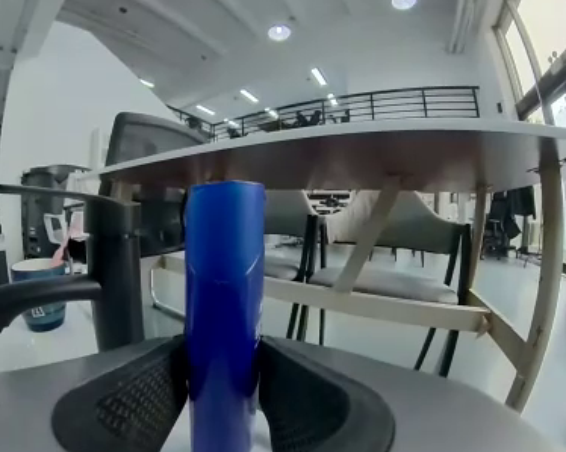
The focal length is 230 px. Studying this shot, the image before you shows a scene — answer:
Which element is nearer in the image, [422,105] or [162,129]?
[162,129]

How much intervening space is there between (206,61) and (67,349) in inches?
316.79

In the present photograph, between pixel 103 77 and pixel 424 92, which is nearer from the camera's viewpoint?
pixel 103 77

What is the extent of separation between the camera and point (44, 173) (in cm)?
128.3

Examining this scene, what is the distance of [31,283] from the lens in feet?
0.270

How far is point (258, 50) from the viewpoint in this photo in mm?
5464

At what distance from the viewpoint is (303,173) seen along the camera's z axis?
0.495m

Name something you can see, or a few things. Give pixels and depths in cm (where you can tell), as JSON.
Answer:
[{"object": "bottle", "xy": [224, 298]}, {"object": "faucet", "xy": [85, 281], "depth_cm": 11.1}]

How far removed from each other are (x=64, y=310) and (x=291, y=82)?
675.7 cm

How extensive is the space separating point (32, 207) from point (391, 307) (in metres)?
2.563

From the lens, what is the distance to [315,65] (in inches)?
205.56

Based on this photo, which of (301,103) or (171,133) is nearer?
(171,133)

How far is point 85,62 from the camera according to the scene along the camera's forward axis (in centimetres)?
222.8

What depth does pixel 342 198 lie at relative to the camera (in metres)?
5.411

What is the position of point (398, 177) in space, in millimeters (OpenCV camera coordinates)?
(246, -100, 471)

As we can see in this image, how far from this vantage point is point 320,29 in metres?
4.813

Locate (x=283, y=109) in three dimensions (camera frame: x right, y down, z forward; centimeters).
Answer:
(11.7, -322.9, 602.1)

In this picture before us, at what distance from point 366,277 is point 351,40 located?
6302mm
